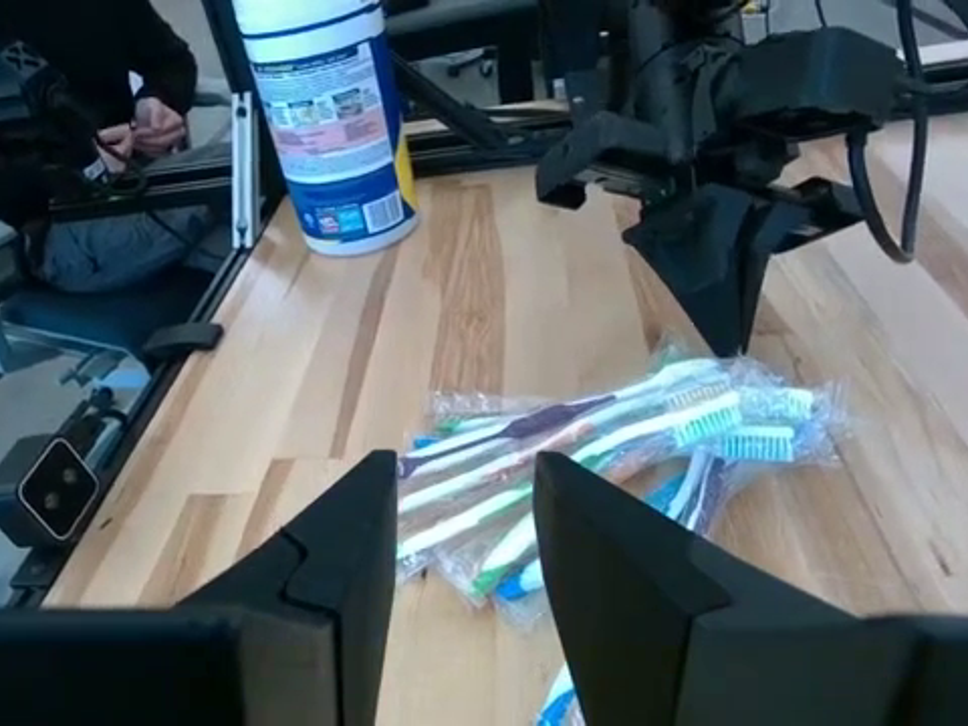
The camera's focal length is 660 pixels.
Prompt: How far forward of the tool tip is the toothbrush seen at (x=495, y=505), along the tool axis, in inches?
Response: 6.5

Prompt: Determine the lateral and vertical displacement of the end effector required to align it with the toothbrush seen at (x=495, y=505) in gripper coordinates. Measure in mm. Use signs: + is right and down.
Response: 31, 110

